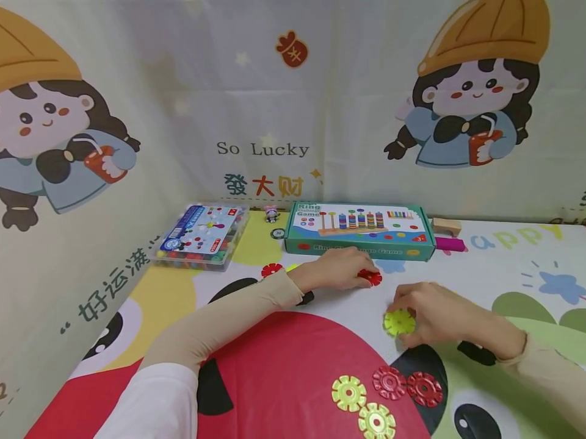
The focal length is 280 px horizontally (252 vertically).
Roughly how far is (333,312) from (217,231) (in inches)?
12.57

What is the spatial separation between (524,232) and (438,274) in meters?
0.261

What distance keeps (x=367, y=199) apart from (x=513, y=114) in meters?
0.341

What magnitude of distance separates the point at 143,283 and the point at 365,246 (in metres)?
0.465

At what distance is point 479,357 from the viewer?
1.311ft

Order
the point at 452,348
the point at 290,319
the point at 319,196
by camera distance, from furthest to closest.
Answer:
the point at 319,196
the point at 290,319
the point at 452,348

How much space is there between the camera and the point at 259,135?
0.627 meters

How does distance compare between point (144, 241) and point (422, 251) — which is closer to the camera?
point (422, 251)

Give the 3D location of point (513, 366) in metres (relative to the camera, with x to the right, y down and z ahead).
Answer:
(0.267, 0.198, 0.333)

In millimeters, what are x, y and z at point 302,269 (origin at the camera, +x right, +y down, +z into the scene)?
(16, 92, 464)

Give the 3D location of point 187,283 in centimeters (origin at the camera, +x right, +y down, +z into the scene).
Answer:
(-21.3, 14.3, 57.6)

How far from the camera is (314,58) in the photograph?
517mm

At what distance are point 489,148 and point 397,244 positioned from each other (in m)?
0.303

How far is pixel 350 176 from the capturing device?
2.138ft

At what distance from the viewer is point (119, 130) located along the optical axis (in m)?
0.591

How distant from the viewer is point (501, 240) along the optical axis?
0.618 meters

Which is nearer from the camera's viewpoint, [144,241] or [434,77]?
[434,77]

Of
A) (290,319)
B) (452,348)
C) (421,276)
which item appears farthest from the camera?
(421,276)

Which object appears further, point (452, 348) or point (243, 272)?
point (243, 272)

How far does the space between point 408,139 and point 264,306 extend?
1.554 feet

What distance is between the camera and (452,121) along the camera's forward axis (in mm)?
561

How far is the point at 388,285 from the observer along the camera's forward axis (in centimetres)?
54.9

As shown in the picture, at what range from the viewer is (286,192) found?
0.721 meters
